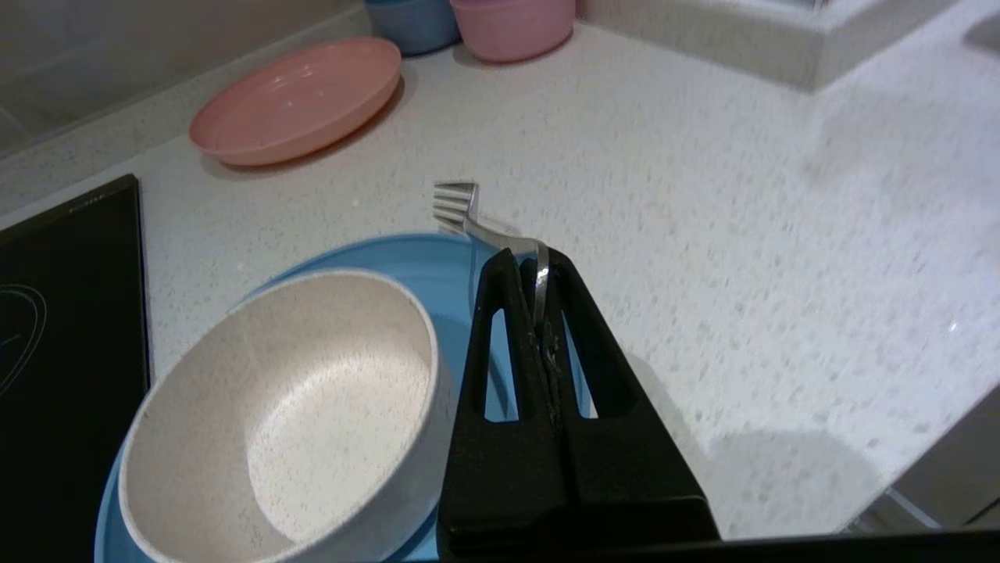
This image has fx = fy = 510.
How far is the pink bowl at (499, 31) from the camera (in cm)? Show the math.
Physical size ≈ 10.0 cm
Edge pixels: (461, 31), (571, 31)
Size in pixels = 571 - 461 = 110 px
Distance = focal length * physical size / size in pixels = 510 * 10.0 / 110 = 46.4 cm
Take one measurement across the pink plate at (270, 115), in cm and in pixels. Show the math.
Physical size ≈ 19.2 cm
Edge pixels: (197, 147), (400, 61)
Size in pixels = sqrt((400 - 197)^2 + (147 - 61)^2) = 220 px
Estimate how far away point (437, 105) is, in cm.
43.1
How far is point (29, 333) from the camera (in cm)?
32.6
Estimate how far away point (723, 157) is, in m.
0.297
